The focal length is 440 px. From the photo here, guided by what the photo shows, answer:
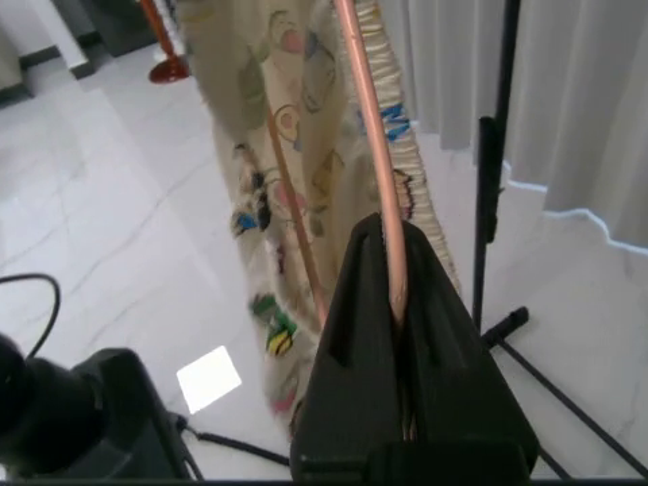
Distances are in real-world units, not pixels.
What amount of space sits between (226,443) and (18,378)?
3.012ft

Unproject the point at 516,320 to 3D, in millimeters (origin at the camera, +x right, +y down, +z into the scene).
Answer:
(549, 221, 1208)

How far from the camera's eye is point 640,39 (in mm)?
1000

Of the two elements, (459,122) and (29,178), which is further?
(29,178)

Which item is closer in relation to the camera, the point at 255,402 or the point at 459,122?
the point at 255,402

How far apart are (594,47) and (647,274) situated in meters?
0.680

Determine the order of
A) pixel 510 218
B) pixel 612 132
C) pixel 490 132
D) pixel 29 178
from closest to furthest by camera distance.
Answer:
pixel 490 132 → pixel 612 132 → pixel 510 218 → pixel 29 178

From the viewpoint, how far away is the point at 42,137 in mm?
2627

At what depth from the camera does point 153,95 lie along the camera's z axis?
2.662 metres

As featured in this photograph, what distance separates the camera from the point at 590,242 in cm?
136.6

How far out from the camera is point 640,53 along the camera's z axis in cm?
101.4

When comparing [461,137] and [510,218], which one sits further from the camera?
[461,137]

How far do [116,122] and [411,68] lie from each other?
1715mm

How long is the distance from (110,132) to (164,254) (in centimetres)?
114.4

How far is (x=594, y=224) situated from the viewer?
1402mm

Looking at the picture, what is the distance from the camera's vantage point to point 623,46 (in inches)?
40.99

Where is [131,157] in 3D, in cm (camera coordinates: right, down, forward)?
(-97.0, -43.5, 224.3)

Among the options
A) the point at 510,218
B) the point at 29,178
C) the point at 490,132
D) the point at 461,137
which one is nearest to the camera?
the point at 490,132

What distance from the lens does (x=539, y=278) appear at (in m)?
1.319

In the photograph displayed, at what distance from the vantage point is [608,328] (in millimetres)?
1163

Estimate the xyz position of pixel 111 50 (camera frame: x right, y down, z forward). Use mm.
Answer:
(-1517, -1378, 3162)

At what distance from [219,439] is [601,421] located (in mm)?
977

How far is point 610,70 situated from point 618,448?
94.8 centimetres
